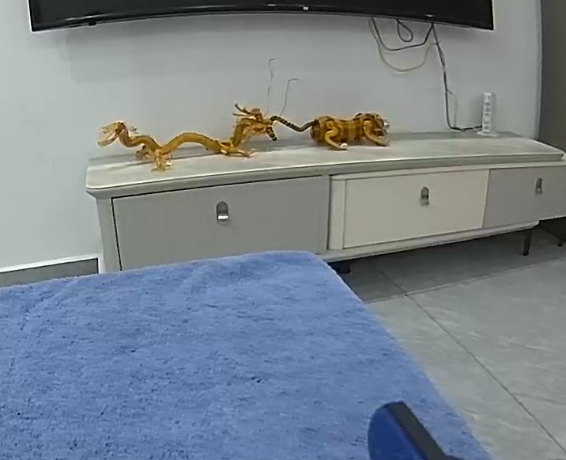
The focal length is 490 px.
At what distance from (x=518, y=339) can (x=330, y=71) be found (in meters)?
1.002

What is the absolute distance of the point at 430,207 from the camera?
1504mm

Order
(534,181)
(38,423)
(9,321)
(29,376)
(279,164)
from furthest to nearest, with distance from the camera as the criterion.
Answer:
(534,181) → (279,164) → (9,321) → (29,376) → (38,423)

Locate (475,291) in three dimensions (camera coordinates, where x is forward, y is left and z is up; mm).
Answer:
(1502, -640, -187)

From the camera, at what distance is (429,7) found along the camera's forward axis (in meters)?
1.510

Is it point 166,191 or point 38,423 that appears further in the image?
point 166,191

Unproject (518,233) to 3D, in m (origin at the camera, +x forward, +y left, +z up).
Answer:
(1.932, -1.032, 0.004)

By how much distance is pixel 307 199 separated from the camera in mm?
1328

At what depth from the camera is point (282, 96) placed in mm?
1512

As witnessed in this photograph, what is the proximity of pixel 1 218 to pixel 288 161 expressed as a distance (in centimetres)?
88.7

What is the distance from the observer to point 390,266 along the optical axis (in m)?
1.660

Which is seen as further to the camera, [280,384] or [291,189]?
[291,189]

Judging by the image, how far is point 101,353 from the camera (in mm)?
400

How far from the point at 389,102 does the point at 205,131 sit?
66.7cm

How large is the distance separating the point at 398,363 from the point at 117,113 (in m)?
1.201

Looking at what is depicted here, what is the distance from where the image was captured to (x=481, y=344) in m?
1.240

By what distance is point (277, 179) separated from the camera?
1272mm

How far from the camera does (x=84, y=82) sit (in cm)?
127.9

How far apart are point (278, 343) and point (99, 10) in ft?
3.673

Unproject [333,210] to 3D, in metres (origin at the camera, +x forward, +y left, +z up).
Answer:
(1.382, -0.146, 0.054)

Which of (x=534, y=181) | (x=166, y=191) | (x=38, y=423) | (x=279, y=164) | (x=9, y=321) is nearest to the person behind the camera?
(x=38, y=423)

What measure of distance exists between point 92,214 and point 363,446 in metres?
1.297

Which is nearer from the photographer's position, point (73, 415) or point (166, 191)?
point (73, 415)
